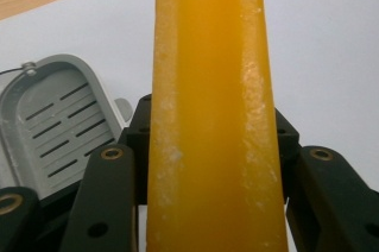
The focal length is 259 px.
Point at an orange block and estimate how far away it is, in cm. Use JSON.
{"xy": [211, 120], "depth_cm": 7.4}
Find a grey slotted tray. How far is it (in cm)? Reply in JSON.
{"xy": [49, 126], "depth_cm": 19.5}
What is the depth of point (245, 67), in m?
0.079
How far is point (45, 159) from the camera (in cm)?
19.0
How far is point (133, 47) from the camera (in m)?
0.258
